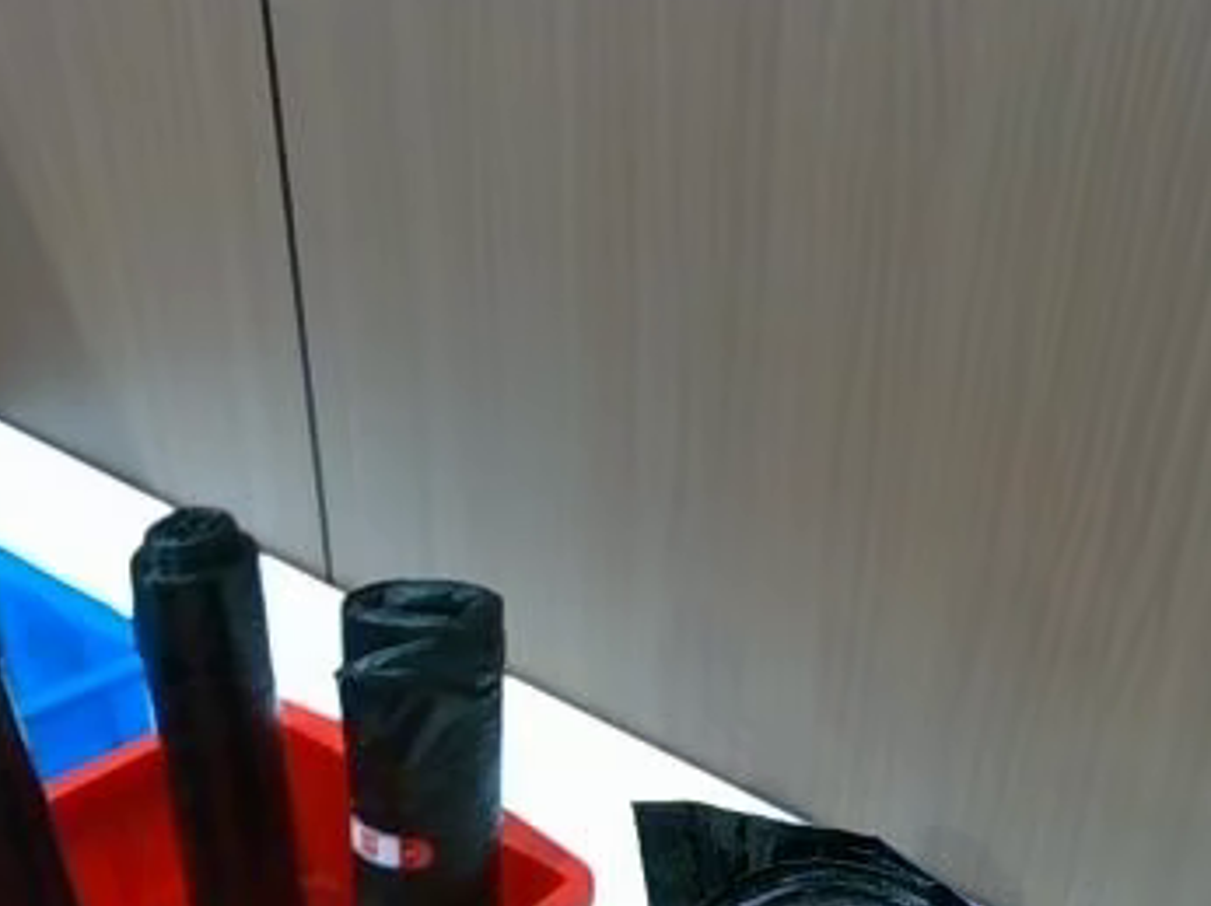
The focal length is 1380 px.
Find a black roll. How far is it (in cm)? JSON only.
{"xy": [201, 613], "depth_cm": 43.2}
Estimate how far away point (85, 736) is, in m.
0.525
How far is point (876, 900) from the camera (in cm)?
15.3
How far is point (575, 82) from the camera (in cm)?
51.6
